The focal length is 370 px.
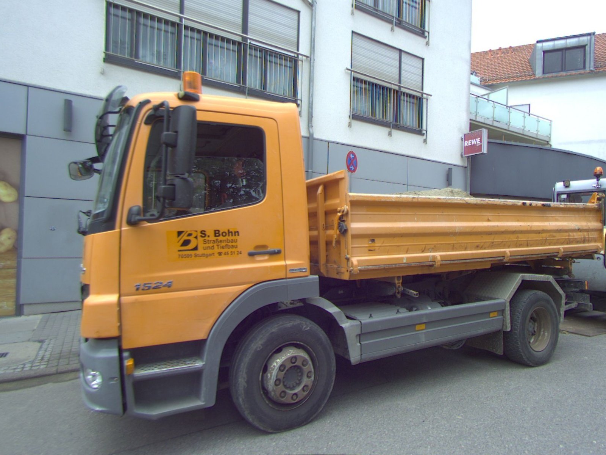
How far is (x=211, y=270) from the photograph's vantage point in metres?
2.64

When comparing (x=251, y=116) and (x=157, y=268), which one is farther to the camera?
(x=251, y=116)

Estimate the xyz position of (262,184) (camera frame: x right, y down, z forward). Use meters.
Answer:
(-0.31, -0.32, 2.87)

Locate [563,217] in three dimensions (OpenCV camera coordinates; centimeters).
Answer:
(337, -13, 466)

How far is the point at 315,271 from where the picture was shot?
358cm

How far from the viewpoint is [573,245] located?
4644 millimetres

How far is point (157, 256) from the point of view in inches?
99.6

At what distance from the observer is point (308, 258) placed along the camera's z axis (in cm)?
359

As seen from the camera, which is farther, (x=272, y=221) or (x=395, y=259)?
(x=395, y=259)

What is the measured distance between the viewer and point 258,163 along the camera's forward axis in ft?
9.90

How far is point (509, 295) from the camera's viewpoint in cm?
431

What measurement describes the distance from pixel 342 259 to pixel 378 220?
1.58ft

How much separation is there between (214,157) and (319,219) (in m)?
1.95

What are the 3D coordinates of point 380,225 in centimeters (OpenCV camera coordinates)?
(69, -1, 327)

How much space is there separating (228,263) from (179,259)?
0.34 m

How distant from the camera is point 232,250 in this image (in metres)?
2.73

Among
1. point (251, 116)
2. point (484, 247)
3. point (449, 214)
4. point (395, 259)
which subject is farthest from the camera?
point (484, 247)

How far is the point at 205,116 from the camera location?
2.73 metres

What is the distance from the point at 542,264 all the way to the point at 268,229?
13.9 ft

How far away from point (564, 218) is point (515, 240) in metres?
1.12

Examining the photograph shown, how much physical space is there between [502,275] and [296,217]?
2.85 meters

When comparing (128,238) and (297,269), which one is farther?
(297,269)

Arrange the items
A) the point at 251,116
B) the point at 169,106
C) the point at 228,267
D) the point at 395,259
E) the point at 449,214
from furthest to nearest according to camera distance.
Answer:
1. the point at 449,214
2. the point at 395,259
3. the point at 251,116
4. the point at 228,267
5. the point at 169,106
